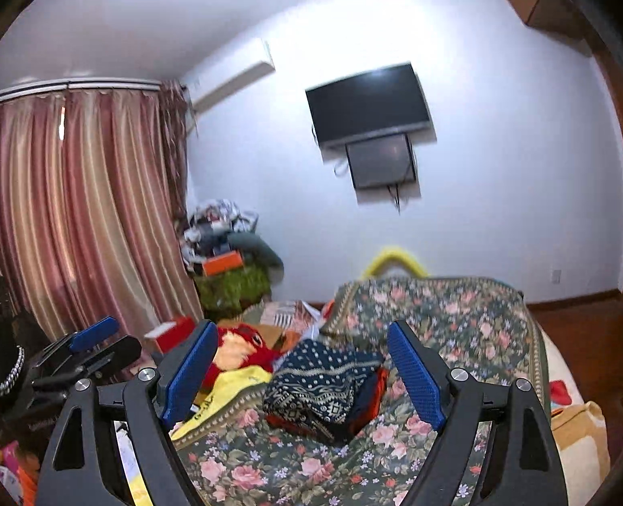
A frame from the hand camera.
**How far away from the viewer does the red plush toy sit?**
0.8 metres

